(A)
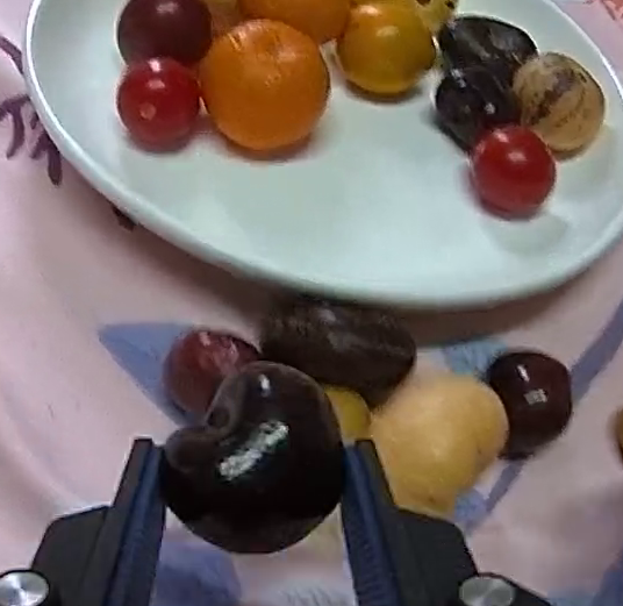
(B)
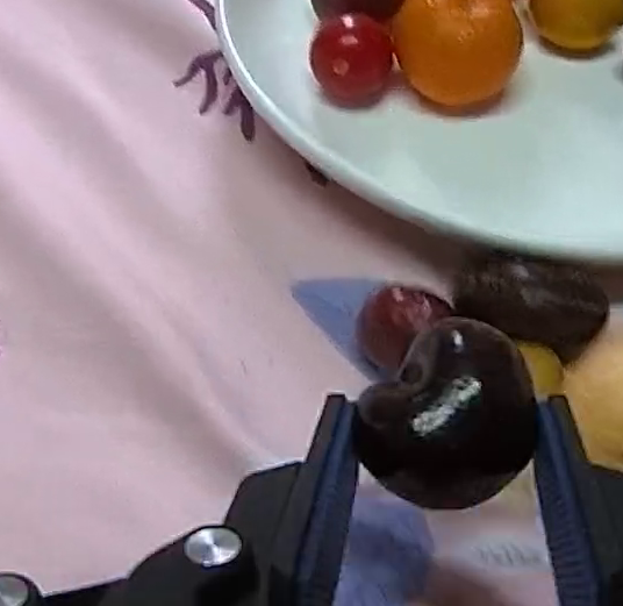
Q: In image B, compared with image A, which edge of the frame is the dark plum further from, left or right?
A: left
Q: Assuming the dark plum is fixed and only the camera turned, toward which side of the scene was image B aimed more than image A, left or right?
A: left
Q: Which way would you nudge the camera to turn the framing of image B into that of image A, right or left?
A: right
